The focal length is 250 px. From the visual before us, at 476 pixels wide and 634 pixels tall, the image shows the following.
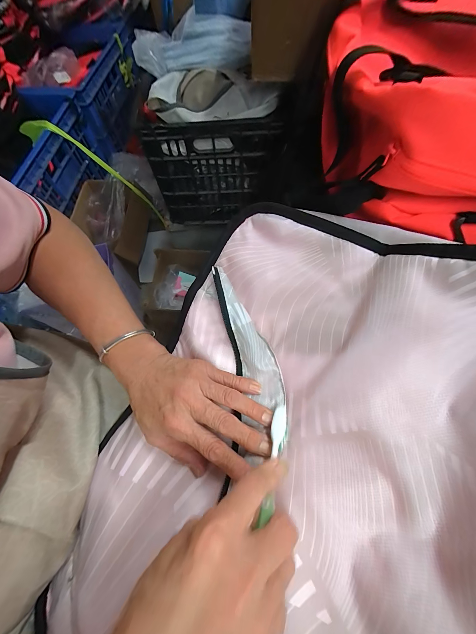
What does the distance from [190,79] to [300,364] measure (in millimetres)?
703

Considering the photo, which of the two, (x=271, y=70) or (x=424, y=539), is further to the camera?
(x=271, y=70)

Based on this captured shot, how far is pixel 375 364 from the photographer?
0.203m

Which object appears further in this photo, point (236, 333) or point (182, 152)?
point (182, 152)

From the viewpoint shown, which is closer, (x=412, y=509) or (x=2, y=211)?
(x=412, y=509)

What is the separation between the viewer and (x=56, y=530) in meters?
0.235

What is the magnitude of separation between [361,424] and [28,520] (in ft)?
0.954

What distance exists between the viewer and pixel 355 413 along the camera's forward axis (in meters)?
0.201

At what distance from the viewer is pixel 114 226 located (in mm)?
1074

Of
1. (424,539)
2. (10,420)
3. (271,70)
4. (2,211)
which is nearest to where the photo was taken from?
(424,539)

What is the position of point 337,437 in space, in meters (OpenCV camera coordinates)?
(0.081, 0.098, 0.205)

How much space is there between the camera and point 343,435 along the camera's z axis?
0.667 feet

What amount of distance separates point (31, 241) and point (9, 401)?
6.19 inches

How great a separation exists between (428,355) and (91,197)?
1288 mm

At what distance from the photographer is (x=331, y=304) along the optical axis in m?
0.255

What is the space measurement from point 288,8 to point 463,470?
59.0cm

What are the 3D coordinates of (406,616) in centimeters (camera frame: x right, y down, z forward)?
(10.1, 18.1, 15.2)

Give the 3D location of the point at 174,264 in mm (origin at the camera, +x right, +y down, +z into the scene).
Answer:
(-231, -193, 924)

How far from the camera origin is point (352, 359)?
8.43 inches

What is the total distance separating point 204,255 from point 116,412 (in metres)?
0.649

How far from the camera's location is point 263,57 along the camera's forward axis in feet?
1.745

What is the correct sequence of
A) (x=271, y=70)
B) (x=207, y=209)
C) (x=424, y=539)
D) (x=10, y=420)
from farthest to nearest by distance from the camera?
(x=207, y=209) > (x=271, y=70) > (x=10, y=420) > (x=424, y=539)

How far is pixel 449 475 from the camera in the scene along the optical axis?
0.168 m
